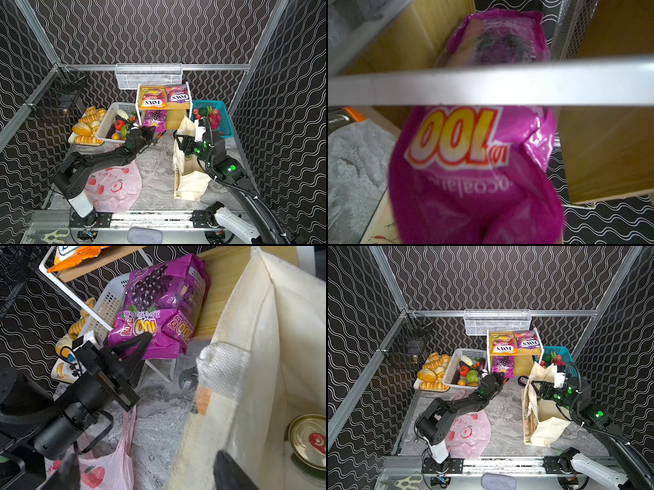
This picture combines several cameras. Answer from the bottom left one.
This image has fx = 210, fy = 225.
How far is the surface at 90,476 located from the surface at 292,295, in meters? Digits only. 0.45
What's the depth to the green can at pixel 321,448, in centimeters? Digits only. 25
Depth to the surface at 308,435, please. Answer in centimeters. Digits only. 26
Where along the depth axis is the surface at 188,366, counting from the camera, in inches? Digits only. 20
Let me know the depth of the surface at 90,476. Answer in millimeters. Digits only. 444
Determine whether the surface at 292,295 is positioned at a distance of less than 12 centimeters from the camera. no
